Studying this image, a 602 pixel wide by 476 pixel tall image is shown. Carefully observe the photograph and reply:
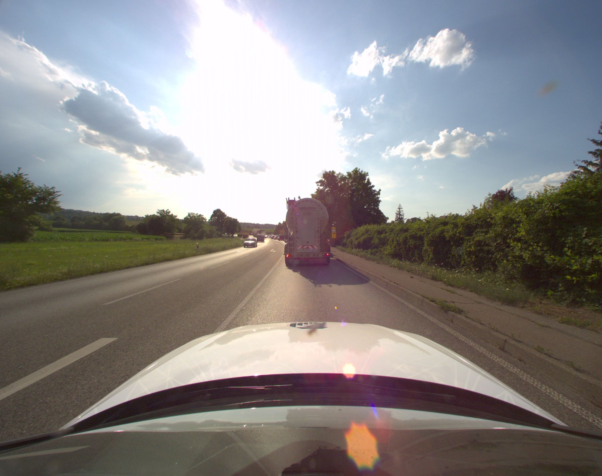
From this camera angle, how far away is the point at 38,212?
30137mm

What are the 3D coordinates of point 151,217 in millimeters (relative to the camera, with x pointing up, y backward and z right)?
(6184, -72311, -49487)

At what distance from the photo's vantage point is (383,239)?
1495 centimetres

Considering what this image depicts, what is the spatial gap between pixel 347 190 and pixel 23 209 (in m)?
42.8

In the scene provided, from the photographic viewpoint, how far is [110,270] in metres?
10.4

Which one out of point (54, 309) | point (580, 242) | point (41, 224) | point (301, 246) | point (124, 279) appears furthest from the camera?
point (41, 224)

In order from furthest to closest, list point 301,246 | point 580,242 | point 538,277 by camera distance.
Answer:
1. point 301,246
2. point 538,277
3. point 580,242

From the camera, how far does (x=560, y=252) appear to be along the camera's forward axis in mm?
4612

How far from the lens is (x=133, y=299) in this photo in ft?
18.7

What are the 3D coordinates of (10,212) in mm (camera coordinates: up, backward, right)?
(3193, -29799, -38971)

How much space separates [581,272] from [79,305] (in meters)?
10.5

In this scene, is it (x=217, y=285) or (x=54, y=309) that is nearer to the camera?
(x=54, y=309)

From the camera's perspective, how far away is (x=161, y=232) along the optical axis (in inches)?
2927

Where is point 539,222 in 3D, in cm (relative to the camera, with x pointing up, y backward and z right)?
(33, -512, 532)

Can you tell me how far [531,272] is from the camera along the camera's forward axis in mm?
5418

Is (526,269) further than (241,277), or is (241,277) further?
(241,277)

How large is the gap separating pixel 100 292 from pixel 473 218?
38.5ft

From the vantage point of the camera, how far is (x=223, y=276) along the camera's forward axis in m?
8.90

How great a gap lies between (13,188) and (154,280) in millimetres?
38072

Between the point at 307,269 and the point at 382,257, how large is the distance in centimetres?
538

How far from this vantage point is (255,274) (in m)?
9.45

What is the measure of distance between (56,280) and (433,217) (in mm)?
15959

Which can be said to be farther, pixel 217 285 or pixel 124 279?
pixel 124 279
